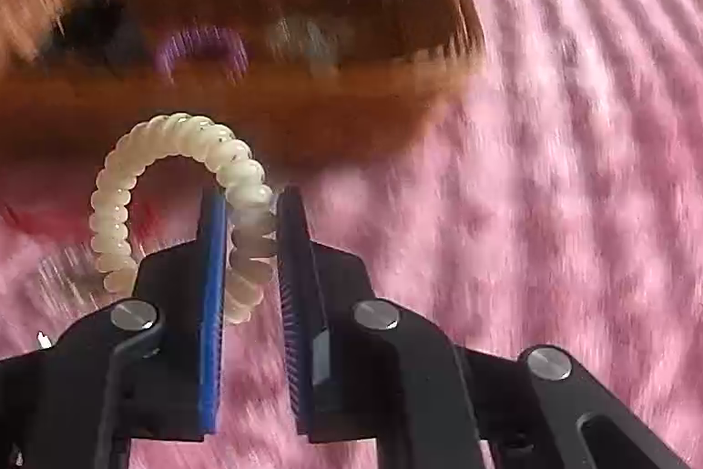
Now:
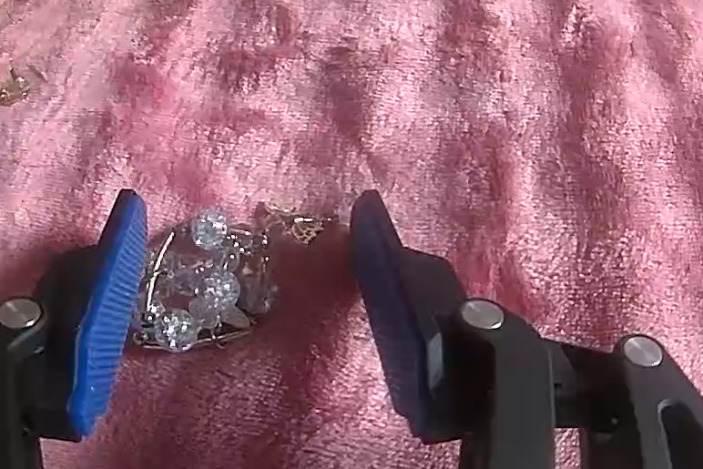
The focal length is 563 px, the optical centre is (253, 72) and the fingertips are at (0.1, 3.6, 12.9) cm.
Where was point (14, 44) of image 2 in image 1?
[44, 305]
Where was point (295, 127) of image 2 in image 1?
[290, 455]
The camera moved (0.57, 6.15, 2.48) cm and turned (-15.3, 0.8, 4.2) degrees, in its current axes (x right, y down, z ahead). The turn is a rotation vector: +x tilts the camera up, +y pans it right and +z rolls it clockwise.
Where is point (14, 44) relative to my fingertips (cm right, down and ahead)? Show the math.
Same point in image 1: (44, 305)
Lens distortion: too large to triangulate
Depth by eye ≈ 19.5 cm
Right of the camera ≈ -8.9 cm
Down from the camera ≈ -1.1 cm
From the fingertips = (right, down, depth) − fingertips = (-8.9, -1.1, 19.5) − (0.1, 3.6, 12.9) = (-9.0, -4.7, 6.6) cm
Between the fingers? no
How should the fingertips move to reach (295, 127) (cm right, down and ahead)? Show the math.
Same point in image 1: (290, 455)
Lens distortion: too large to triangulate
Depth by eye ≈ 14.8 cm
Right of the camera = (x − centre x) × depth / focal length = (295 − 253) × 14.8 / 563 = 1.1 cm
Down from the camera = (y − centre y) × depth / focal length = (127 − 72) × 14.8 / 563 = 1.4 cm
From the fingertips = (right, down, depth) − fingertips = (1.1, 1.4, 14.8) − (0.1, 3.6, 12.9) = (1.0, -2.2, 1.9) cm
Between the fingers? no
